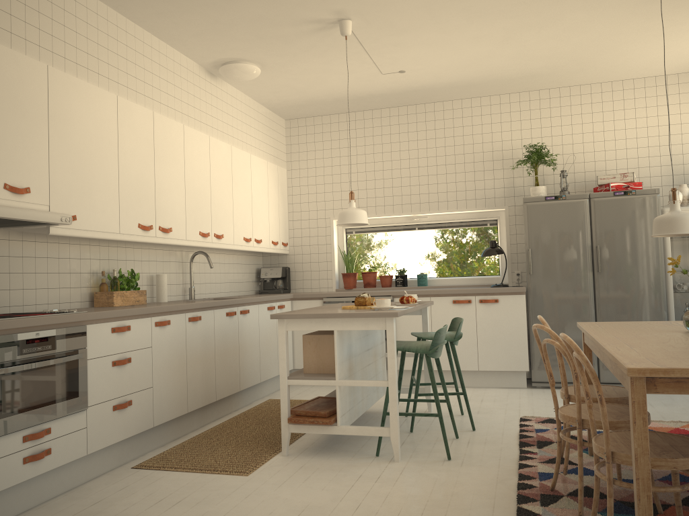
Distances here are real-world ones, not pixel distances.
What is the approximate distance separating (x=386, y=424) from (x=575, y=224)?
2553 millimetres

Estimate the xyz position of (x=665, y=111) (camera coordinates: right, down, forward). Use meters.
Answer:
(3.04, -1.35, 5.67)

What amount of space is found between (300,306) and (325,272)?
663 millimetres

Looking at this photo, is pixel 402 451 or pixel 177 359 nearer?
pixel 402 451

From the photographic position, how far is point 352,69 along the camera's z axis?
523cm

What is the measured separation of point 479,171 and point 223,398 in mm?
3393

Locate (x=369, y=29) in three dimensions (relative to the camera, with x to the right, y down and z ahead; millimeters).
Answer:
(182, -1656, 4411)

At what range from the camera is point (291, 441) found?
3.93 m

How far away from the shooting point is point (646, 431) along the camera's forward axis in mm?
1885

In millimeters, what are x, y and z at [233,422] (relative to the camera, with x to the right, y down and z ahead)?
(-846, 1283, 4532)

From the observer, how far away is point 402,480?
313 centimetres

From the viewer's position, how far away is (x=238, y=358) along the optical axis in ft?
16.1

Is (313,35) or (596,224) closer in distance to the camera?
(313,35)

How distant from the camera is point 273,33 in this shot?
4.41 metres

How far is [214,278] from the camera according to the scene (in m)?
5.74

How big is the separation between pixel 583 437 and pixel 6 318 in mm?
3333

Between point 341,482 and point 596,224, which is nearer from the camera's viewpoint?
point 341,482

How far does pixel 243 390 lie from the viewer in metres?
5.10

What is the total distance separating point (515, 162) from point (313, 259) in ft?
7.81

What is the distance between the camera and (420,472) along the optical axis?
10.6ft

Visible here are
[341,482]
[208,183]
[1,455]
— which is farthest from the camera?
[208,183]

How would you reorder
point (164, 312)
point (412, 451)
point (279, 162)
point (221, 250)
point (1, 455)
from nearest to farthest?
point (1, 455) < point (412, 451) < point (164, 312) < point (221, 250) < point (279, 162)

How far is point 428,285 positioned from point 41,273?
3.89 meters
